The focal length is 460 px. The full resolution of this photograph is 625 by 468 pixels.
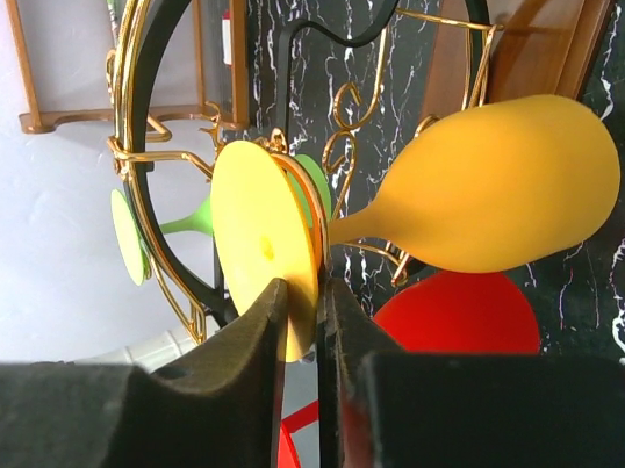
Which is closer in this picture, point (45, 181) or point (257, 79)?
point (257, 79)

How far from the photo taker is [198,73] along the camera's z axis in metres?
0.829

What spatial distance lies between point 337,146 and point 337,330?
0.483m

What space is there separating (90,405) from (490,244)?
181 millimetres

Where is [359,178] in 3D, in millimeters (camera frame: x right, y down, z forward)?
(56, -66, 540)

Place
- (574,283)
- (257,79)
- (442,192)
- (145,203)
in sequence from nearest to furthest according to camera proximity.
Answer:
1. (442,192)
2. (145,203)
3. (574,283)
4. (257,79)

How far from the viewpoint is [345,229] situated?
0.545 ft

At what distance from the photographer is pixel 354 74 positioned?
1.649ft

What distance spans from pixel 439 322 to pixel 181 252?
757mm

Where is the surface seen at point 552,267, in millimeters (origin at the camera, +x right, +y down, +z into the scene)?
(192, 27, 357)

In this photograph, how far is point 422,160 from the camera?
0.620 ft

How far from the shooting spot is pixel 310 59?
56.5cm

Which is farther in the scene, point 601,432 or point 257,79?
point 257,79

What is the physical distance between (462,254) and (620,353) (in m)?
0.227

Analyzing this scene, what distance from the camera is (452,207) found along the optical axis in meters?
0.181

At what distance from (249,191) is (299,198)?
0.095 feet

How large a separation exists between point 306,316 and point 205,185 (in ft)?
2.714

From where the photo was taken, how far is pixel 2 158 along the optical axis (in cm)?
72.5

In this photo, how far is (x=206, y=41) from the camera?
801 mm

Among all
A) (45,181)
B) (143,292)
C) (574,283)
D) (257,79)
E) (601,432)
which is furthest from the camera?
(143,292)

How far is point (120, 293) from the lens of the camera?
35.59 inches

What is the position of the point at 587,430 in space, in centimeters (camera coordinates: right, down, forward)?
(1.9, 1.3, 3.0)

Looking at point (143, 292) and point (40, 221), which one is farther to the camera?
point (143, 292)
